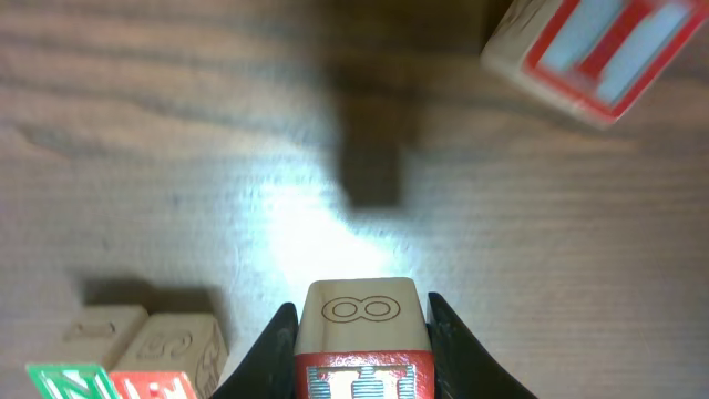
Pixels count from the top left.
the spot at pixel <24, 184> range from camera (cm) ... 13
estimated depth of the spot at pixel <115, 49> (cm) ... 11
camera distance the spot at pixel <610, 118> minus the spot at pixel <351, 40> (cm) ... -2
